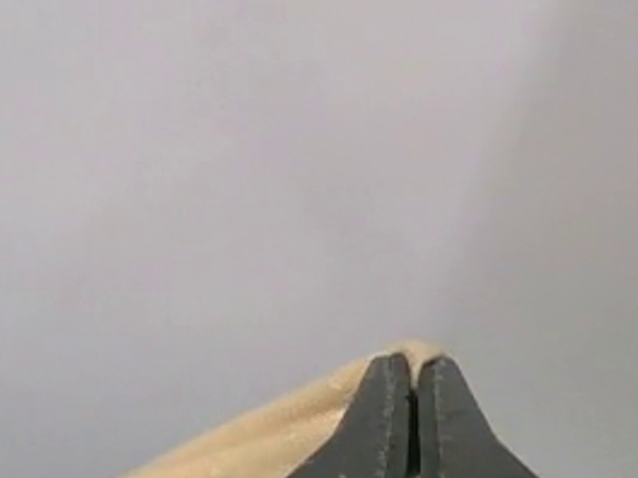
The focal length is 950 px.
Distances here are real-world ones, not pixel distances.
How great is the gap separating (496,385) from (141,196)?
332 mm

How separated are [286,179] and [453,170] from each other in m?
0.128

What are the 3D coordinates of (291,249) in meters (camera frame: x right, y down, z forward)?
(-0.021, 0.010, 0.769)

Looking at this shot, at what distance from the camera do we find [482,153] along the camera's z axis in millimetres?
697

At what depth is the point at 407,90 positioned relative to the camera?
0.682 m

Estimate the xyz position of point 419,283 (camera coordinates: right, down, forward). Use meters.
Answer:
(0.082, 0.037, 0.762)

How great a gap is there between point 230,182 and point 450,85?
18.7 centimetres

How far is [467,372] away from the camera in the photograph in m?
0.796

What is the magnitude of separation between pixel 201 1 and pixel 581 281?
35.0 cm

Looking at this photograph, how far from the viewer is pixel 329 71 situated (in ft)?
2.251

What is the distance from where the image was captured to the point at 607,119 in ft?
2.183

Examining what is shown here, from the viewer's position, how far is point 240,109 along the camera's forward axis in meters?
0.714

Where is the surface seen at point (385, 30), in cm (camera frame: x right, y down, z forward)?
(4.7, -14.2, 66.3)

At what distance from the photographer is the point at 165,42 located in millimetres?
697

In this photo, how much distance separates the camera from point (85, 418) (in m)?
0.904

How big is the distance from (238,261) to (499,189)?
221 millimetres

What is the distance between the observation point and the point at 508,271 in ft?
2.429

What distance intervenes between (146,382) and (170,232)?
0.540 ft
